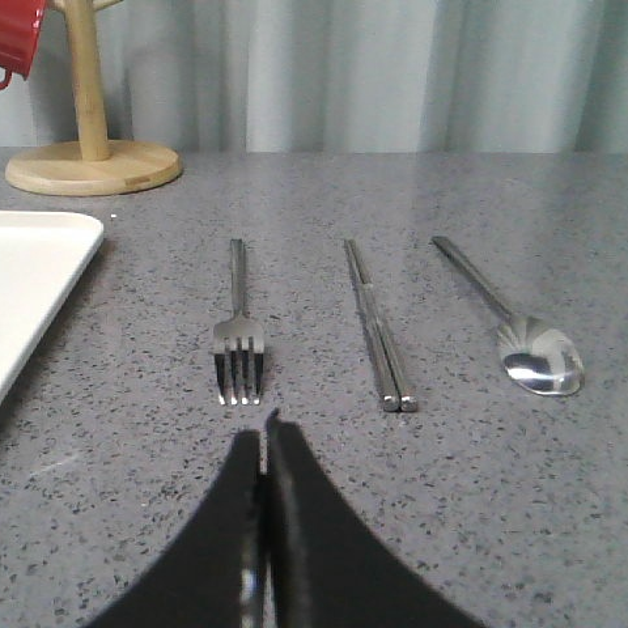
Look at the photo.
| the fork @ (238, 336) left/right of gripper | left |
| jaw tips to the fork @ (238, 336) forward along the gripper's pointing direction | 0.172 m |
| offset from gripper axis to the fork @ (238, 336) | 0.012 m left / 0.049 m down |
